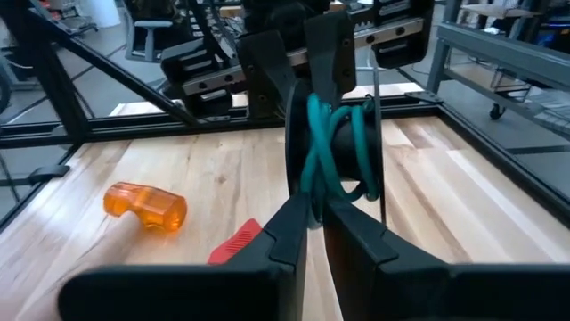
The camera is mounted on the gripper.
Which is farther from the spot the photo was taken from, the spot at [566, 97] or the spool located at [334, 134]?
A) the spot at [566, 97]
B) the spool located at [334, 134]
A
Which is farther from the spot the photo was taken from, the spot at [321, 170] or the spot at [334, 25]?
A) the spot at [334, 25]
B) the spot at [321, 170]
A
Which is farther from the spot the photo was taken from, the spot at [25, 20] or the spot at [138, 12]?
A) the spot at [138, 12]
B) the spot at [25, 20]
A
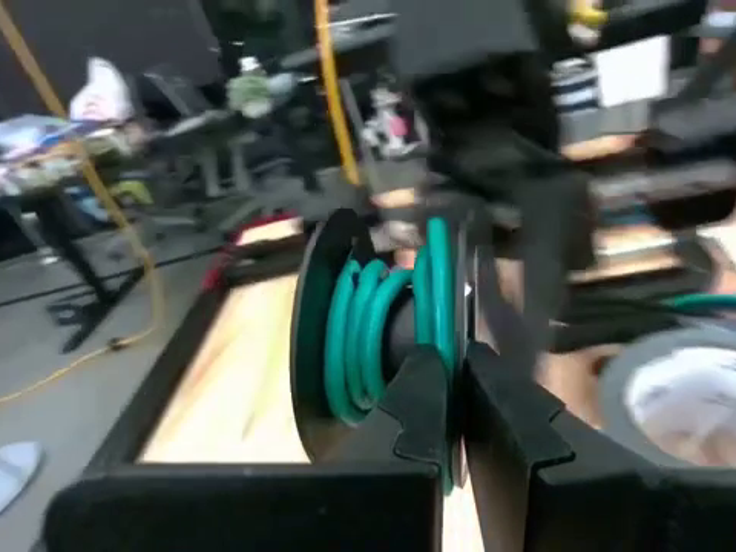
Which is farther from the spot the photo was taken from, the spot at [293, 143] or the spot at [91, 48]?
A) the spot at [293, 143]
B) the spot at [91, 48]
B
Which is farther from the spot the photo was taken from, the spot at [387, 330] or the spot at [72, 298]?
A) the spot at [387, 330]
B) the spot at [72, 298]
B
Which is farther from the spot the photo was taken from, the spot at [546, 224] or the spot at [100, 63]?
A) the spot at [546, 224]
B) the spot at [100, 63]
B
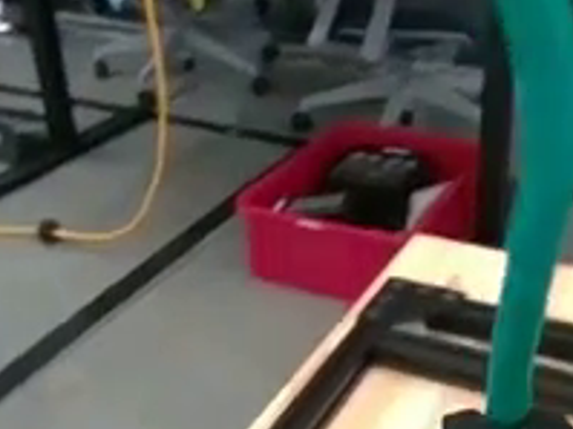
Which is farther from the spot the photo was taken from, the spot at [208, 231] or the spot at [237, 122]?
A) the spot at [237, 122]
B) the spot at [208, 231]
A
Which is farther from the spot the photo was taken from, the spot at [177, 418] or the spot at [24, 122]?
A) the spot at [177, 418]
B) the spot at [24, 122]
B
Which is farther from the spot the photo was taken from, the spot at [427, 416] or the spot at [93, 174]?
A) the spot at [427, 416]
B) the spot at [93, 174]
B
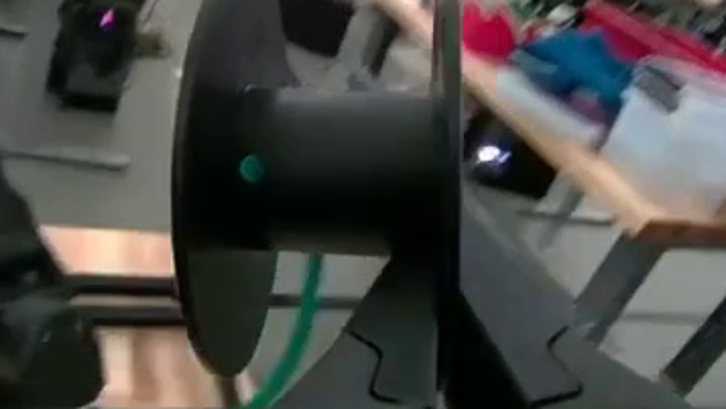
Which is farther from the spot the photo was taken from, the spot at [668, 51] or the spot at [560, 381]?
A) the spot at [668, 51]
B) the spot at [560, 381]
A
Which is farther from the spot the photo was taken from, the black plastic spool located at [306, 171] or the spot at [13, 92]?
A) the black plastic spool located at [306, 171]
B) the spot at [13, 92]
B
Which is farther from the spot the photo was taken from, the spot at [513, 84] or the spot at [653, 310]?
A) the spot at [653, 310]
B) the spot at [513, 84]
A
